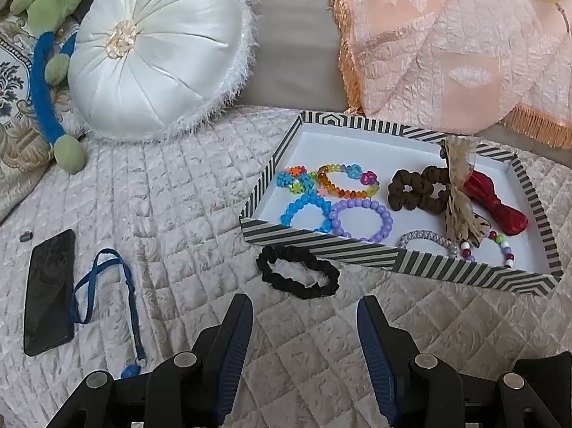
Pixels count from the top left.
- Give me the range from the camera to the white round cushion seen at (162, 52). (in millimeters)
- 374 mm
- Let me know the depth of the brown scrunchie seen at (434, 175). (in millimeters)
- 313 mm
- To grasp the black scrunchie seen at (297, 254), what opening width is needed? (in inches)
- 1.7 in
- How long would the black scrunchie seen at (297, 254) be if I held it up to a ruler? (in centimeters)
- 7.8 cm
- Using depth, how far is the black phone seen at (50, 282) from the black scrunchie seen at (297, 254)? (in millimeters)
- 286 mm
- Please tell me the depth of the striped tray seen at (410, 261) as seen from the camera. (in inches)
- 10.1 in
